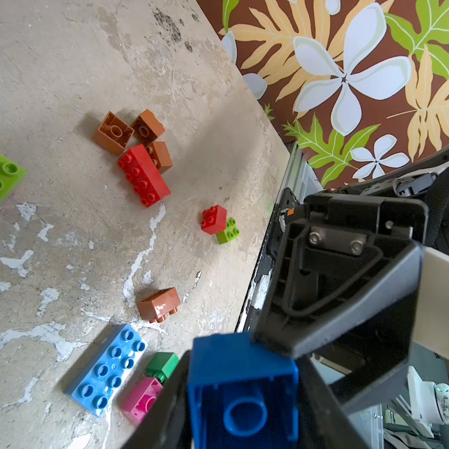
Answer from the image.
If you compare the dark blue brick located at (244, 388) and the long light-blue brick located at (107, 370), the one nearest the gripper jaws is the dark blue brick.
The single orange-brown brick located at (159, 305) lies to the gripper's left.
The long red brick located at (144, 181) lies roughly 248 mm from the fingertips.
